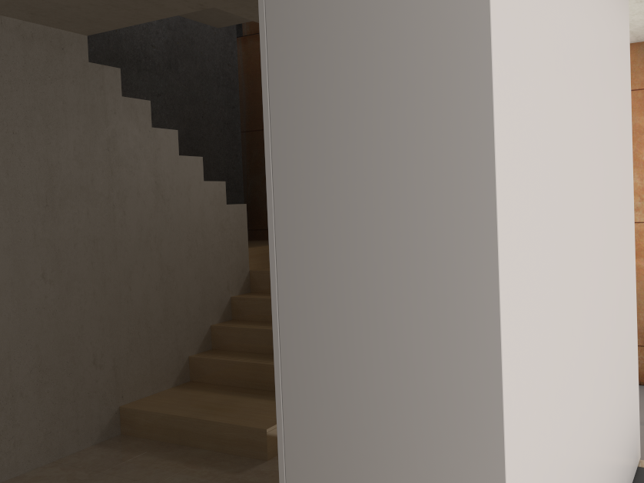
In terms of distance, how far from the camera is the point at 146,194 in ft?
15.2

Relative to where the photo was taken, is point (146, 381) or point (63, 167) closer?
point (63, 167)

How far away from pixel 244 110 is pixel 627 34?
161 inches

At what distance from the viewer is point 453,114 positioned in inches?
58.0

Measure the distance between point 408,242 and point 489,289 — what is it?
0.21m

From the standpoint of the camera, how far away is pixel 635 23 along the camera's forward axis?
430 centimetres

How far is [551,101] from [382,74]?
1.99ft

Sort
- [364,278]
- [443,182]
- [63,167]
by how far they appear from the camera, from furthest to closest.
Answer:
1. [63,167]
2. [364,278]
3. [443,182]

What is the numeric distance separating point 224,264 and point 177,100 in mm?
1662

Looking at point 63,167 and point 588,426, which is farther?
point 63,167

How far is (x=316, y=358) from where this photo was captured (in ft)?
5.58

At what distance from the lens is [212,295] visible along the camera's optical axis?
5.19 m

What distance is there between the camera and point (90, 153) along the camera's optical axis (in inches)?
166

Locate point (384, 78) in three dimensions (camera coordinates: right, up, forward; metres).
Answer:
(0.14, 0.38, 1.55)

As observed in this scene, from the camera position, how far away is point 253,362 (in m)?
4.67

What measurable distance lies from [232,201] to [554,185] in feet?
16.4

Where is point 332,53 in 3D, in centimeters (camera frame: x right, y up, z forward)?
(2, 45, 162)

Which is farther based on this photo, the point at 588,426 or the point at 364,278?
the point at 588,426

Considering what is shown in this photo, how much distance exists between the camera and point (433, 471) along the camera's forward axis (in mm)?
1555

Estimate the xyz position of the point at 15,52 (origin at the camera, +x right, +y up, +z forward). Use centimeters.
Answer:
(-168, 104, 380)

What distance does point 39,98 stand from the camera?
3.93 meters

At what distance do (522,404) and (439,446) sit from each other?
0.23m

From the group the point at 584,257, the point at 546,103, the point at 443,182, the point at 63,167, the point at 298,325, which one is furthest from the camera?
the point at 63,167
